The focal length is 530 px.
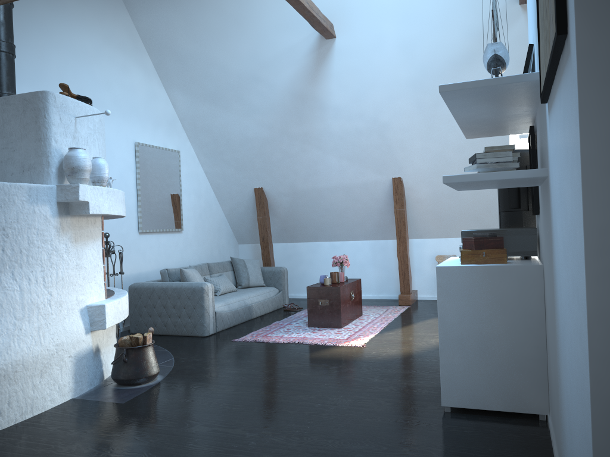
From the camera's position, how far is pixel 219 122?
7724mm

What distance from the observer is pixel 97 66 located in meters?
6.36

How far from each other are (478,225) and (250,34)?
4.20 meters

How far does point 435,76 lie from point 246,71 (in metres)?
2.46

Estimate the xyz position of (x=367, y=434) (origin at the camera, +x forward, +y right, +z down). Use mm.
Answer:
(3014, 359, 1178)

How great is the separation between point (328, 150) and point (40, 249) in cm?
455

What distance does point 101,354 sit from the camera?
14.3 feet

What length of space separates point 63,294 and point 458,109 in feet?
10.1

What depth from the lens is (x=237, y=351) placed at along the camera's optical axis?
17.2 feet

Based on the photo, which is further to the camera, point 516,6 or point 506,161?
point 516,6

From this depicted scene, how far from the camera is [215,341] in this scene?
18.8ft

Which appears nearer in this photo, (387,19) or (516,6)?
(516,6)

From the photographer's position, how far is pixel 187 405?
12.0 ft

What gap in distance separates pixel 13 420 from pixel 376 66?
529cm

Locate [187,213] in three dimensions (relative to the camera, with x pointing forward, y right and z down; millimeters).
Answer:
(7998, -1772, -230)

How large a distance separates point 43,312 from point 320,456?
7.42ft

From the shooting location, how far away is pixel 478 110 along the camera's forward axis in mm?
3018

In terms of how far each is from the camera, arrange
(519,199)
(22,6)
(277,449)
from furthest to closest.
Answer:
(22,6) → (519,199) → (277,449)

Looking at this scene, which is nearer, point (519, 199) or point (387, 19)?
point (519, 199)

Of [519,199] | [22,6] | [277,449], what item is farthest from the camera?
[22,6]

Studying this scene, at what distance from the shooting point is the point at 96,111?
15.1 ft

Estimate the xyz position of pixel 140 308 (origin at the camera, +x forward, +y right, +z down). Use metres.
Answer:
(6.29, -1.96, 0.95)

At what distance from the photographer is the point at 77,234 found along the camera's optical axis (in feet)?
13.6
